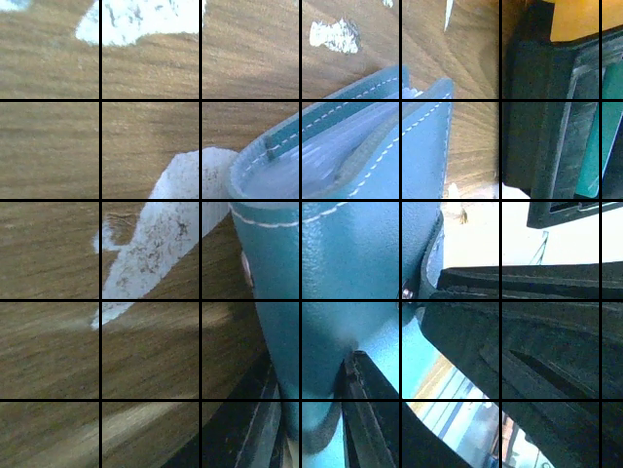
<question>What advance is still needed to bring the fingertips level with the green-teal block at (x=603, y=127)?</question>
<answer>0.130 m</answer>
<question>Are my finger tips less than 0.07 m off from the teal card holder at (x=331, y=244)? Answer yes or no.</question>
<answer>yes</answer>
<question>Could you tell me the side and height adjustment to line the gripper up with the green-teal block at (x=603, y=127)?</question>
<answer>right by 0.151 m; up by 0.040 m</answer>
